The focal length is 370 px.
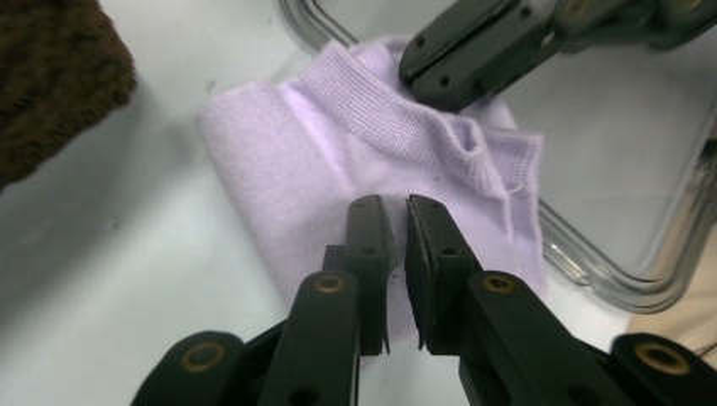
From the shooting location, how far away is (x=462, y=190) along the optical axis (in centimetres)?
10.1

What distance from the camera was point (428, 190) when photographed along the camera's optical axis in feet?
0.329

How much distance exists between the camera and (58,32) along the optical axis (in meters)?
0.083

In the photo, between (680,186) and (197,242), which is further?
(680,186)

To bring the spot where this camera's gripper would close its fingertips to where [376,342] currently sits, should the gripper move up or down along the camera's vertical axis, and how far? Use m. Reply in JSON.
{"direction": "down", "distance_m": 0.018}

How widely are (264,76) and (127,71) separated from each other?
0.138 ft

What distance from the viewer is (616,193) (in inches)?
6.02

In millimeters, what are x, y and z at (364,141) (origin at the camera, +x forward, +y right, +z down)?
(98, 1, -17)

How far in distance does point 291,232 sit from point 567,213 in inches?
4.41

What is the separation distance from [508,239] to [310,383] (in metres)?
0.075

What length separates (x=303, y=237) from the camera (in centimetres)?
9.0

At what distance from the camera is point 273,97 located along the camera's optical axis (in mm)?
93

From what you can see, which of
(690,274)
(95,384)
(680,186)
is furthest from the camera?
(680,186)

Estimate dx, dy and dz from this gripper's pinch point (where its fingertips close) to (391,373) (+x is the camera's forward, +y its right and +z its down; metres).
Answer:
(0.001, 0.001, 0.046)

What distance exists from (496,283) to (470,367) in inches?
0.61

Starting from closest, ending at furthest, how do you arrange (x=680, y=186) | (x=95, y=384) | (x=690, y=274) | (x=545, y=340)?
(x=545, y=340)
(x=95, y=384)
(x=690, y=274)
(x=680, y=186)

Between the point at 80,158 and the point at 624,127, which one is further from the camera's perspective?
the point at 624,127

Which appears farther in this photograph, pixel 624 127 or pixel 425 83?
pixel 624 127

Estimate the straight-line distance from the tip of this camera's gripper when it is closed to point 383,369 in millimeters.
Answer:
45

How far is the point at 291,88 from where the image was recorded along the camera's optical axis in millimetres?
98

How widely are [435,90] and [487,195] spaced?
0.035m

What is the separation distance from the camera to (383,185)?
3.87 inches

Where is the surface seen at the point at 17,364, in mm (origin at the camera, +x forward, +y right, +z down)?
(93, -87, 41)

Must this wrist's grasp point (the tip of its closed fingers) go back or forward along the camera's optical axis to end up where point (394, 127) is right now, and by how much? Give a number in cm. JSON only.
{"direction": "back", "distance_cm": 1.8}

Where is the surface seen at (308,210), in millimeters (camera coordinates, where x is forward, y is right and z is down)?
(91, -13, 2)

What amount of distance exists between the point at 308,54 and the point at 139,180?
0.240ft

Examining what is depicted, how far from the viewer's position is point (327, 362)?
1.79 inches
